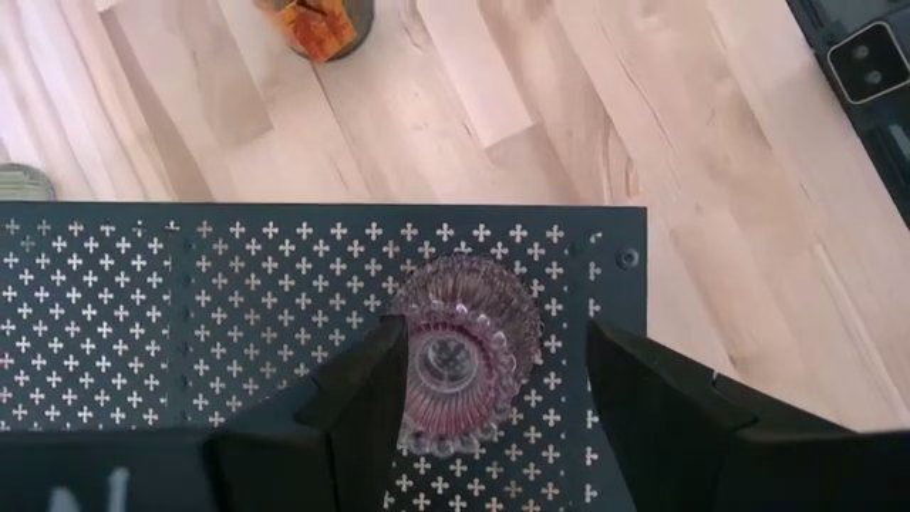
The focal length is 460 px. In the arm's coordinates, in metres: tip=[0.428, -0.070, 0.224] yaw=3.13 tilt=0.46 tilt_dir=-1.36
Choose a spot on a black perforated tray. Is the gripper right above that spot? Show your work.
Black perforated tray: pixel (172, 313)
Where the gripper would land: (509, 317)
Error right in the picture ≈ -0.154 m
Error up in the picture ≈ 0.005 m
Picture right, in the arm's axes = (cos(yaw), sin(yaw)) = (cos(3.13), sin(3.13)) = (-1.000, 0.012)
Picture up, in the arm's axes = (-sin(yaw), cos(yaw)) = (-0.012, -1.000)
Move = error right * picture right + error up * picture up = -0.154 * (-1.000, 0.012) + 0.005 * (-0.012, -1.000) = (0.154, -0.007) m
New position = tip + move = (0.428, -0.070) + (0.154, -0.007) = (0.582, -0.077) m
Length of the move = sqrt(0.154^2 + (-0.007)^2) = 0.154 m
Lined up (within 0.02 m)? 0.154 >= 0.02, so no
